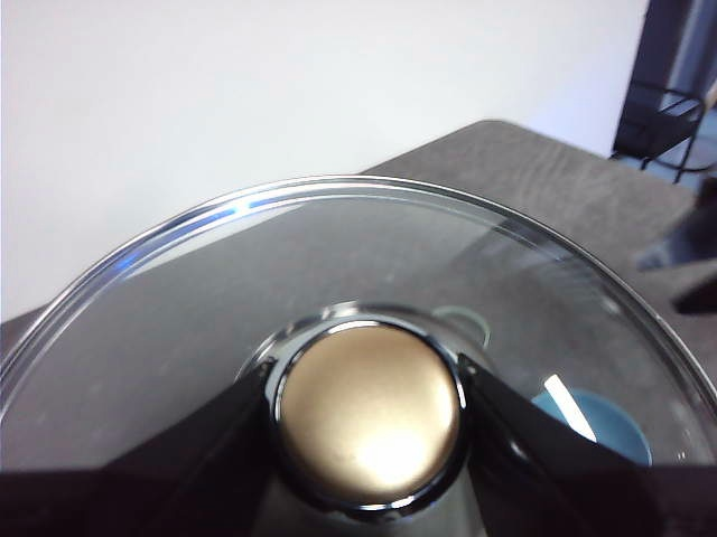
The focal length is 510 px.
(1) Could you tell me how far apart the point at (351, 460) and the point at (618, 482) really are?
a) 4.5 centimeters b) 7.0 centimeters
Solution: a
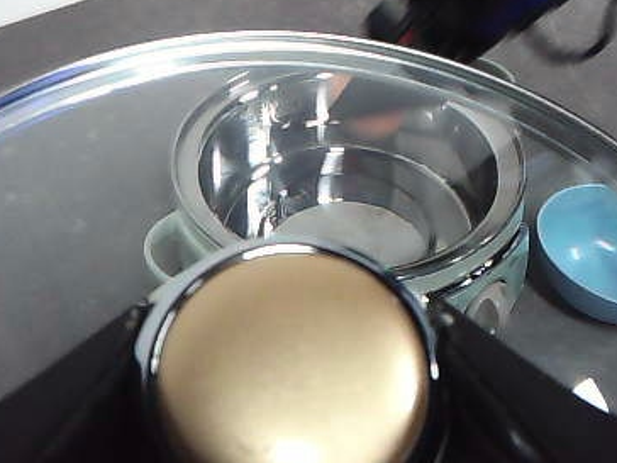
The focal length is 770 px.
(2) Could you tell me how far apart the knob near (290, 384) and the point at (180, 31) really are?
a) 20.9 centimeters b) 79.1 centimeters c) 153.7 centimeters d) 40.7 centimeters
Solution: b
